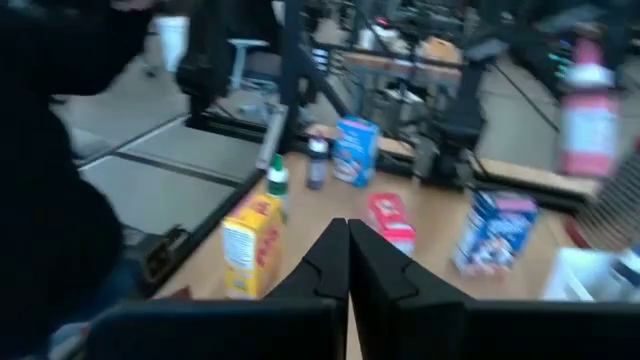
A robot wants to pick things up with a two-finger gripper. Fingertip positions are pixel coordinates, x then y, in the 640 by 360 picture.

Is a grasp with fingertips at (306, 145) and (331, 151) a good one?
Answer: Yes

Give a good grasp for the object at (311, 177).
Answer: [[307, 142], [330, 156]]

